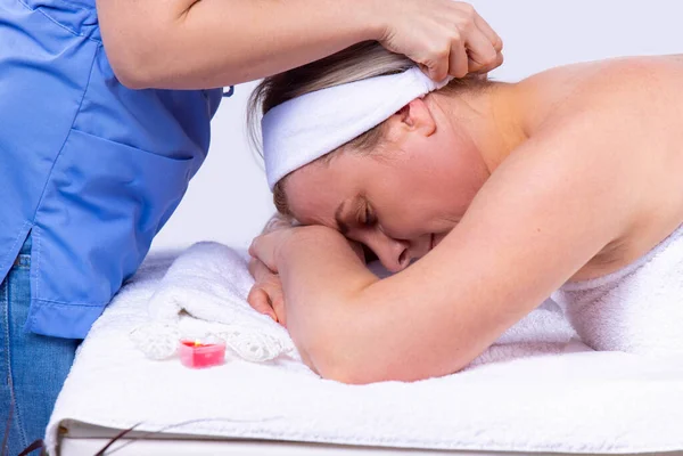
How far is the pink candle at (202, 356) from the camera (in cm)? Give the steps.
Opposite edges: (179, 352), (225, 356)
Physical size ≈ 4.5 cm
Size in pixels = √((225 - 179)² + (356 - 352)²) = 46 px
Focal length ≈ 1830 px
Distance = focal length · physical size / size in pixels = 1830 · 4.5 / 46 = 179.0 cm
